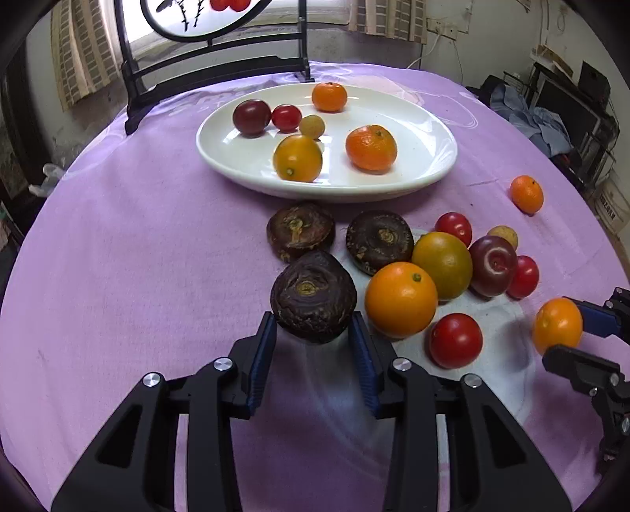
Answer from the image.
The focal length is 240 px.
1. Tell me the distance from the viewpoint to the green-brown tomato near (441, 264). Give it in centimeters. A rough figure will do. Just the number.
11
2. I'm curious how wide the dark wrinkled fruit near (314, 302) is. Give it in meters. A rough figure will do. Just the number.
0.04
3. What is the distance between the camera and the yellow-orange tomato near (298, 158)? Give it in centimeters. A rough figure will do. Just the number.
15
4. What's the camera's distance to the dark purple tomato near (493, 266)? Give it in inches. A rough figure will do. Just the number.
4
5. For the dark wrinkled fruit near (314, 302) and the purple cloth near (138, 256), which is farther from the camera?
purple cloth
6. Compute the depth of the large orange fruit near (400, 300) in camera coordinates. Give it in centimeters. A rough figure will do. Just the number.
10
